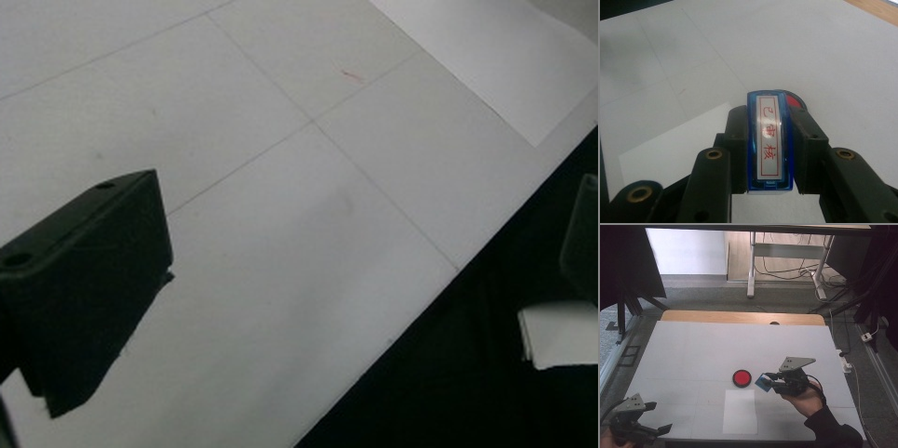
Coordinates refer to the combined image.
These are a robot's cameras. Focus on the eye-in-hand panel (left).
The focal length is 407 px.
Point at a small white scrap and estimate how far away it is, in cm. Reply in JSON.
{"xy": [574, 336], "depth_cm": 22.1}
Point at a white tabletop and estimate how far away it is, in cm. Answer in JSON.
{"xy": [251, 232], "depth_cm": 18.4}
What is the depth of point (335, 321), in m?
0.176
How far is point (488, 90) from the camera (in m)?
0.251
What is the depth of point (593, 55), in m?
0.286
